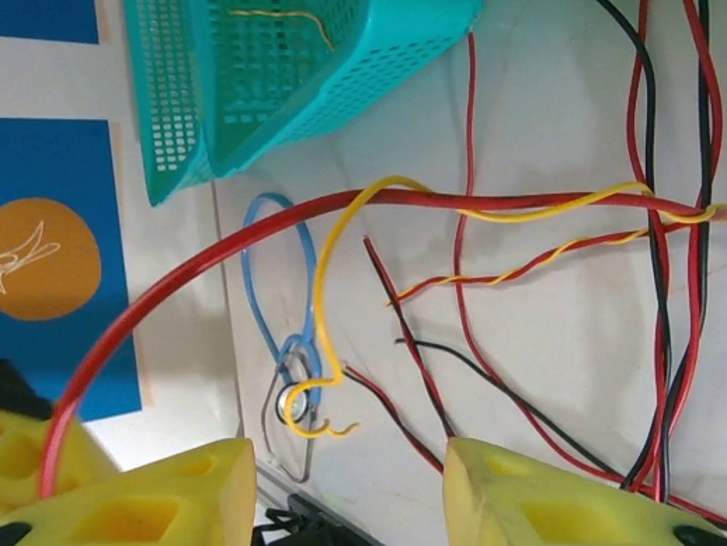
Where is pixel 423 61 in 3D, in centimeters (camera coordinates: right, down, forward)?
(3.7, -13.3, 34.5)

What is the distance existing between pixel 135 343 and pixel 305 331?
342mm

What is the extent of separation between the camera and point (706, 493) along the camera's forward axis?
24.4 centimetres

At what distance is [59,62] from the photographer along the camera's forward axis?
735mm

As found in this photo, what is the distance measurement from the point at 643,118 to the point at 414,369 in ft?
0.778

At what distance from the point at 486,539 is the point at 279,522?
626mm

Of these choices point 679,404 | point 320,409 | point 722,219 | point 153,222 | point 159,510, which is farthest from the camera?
point 153,222

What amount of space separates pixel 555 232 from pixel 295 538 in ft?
1.345

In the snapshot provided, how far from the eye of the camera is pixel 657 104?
24.4 centimetres

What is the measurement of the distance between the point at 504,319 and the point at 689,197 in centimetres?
12.7

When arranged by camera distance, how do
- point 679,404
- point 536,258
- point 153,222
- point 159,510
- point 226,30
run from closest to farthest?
point 159,510 < point 679,404 < point 536,258 < point 226,30 < point 153,222

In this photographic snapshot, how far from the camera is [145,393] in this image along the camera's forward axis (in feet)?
2.529

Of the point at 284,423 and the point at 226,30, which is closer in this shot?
the point at 226,30

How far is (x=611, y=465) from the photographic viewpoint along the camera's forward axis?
28.3 centimetres

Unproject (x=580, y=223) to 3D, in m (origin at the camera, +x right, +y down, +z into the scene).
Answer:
(0.110, -0.025, 0.284)

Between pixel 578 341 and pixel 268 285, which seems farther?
pixel 268 285

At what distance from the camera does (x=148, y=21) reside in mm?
688

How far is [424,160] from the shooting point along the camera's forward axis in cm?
38.3

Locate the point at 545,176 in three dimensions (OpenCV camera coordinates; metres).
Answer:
(0.097, -0.052, 0.299)

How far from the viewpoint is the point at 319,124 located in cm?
38.2

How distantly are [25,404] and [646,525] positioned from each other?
0.128 metres

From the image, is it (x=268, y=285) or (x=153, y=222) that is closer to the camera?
(x=268, y=285)

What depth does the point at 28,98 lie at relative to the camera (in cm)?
71.3
